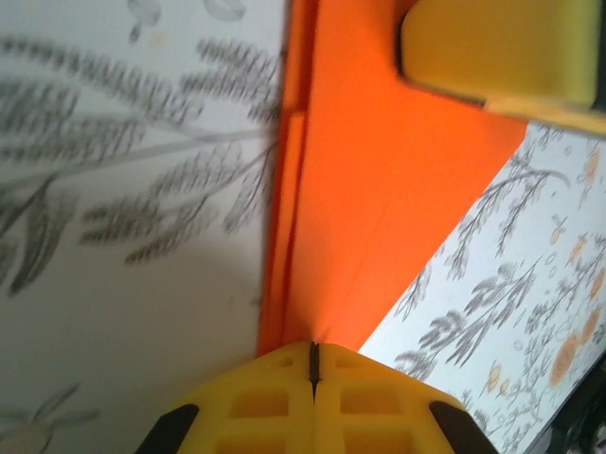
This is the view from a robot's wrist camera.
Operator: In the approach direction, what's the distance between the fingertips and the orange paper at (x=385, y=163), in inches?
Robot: About 0.9in
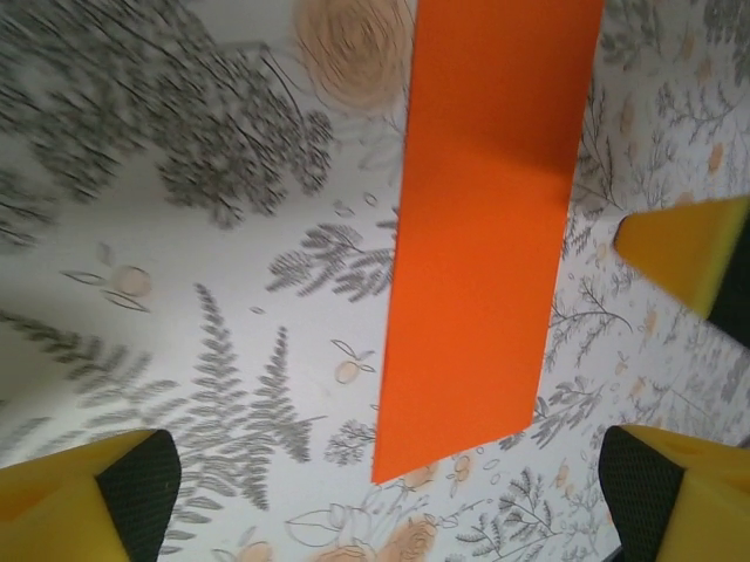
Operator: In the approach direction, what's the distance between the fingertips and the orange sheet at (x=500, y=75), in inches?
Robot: About 4.5in
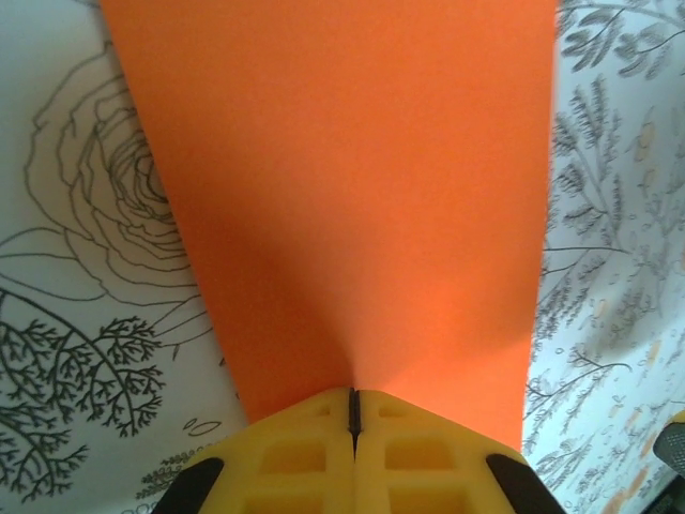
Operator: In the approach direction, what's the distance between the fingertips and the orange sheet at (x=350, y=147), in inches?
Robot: About 0.6in
